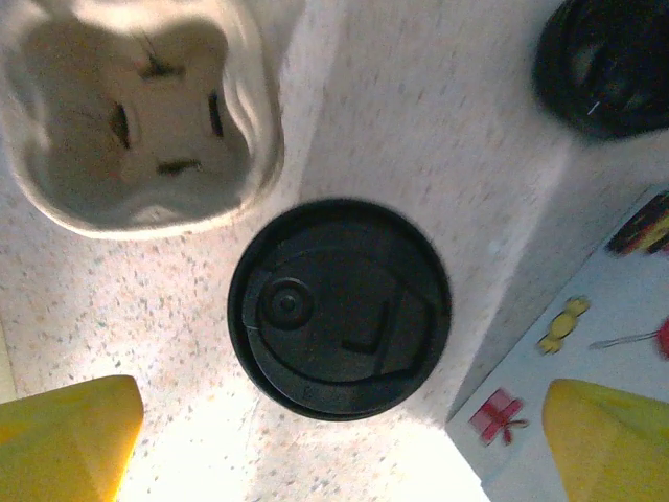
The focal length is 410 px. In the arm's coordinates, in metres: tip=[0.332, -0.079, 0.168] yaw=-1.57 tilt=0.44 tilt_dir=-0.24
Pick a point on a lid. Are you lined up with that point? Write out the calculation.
Lid: pixel (340, 309)
Where the gripper would land: (324, 336)
Error right in the picture ~ 0.006 m
Error up in the picture ~ 0.010 m
Picture right, in the arm's axes = (cos(yaw), sin(yaw)) = (cos(-1.57), sin(-1.57)) = (0.001, -1.000)
Picture up, in the arm's axes = (-sin(yaw), cos(yaw)) = (1.000, 0.001)
Move = error right * picture right + error up * picture up = 0.006 * (0.001, -1.000) + 0.010 * (1.000, 0.001) = (0.010, -0.006) m
Goal = tip + move = (0.332, -0.079) + (0.010, -0.006) = (0.342, -0.085) m
Length of the move = sqrt(0.010**2 + (-0.006)**2) = 0.012 m
Lined up (within 0.02 m)? 0.012 < 0.02, so yes
